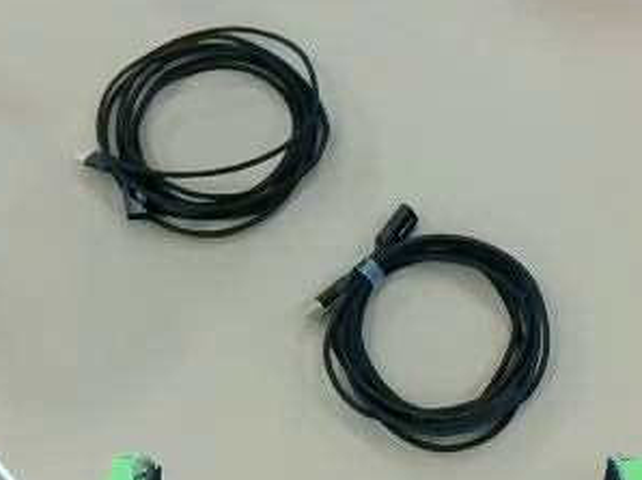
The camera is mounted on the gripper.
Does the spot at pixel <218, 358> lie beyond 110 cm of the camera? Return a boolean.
False
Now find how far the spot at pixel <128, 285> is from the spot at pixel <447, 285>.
20.9 cm.
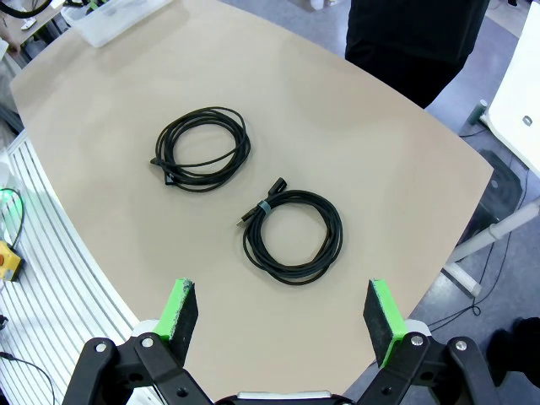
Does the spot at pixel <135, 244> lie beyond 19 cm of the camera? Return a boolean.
True
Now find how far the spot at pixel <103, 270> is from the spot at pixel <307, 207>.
34.0 cm.
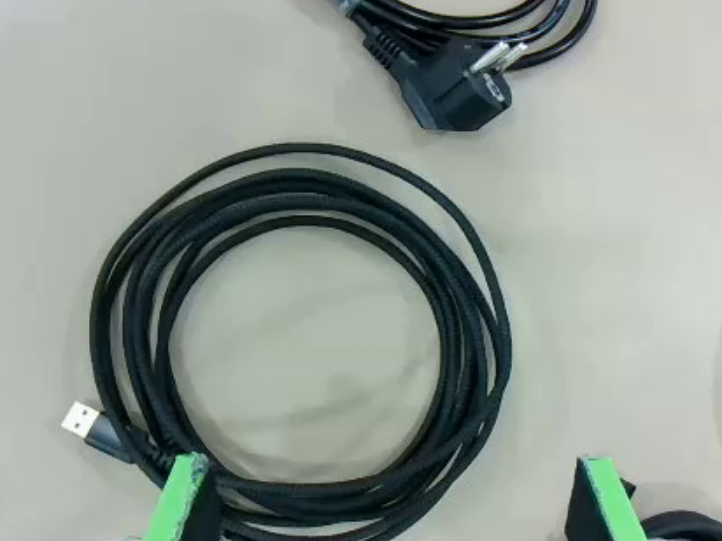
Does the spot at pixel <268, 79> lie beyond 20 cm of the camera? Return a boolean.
True
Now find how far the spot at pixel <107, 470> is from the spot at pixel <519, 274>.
19.1 cm.
